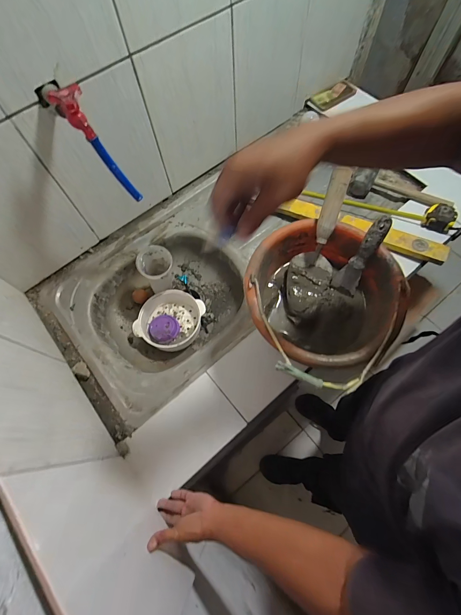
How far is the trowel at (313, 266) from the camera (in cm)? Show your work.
Edge pixels: (353, 168), (290, 319)
Physical span across the line of sight ≈ 31.7 cm
Span in the image = √((353 − 290)² + (319 − 168)²) = 164 px
Focal length ≈ 300 px
Distance = focal length × physical span ÷ span in the image = 300 × 31.7 ÷ 164 = 58.0 cm
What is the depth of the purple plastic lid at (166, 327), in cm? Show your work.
Edge pixels: (148, 329), (180, 329)
Physical span across the line of sight ≈ 9.3 cm
Span in the image = 180 − 148 = 32 px
Distance = focal length × physical span ÷ span in the image = 300 × 9.3 ÷ 32 = 87.2 cm
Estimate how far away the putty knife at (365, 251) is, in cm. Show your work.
Edge pixels: (383, 216), (340, 292)
Physical span across the line of sight ≈ 16.6 cm
Span in the image = √((383 − 340)² + (292 − 216)²) = 87 px
Distance = focal length × physical span ÷ span in the image = 300 × 16.6 ÷ 87 = 57.2 cm
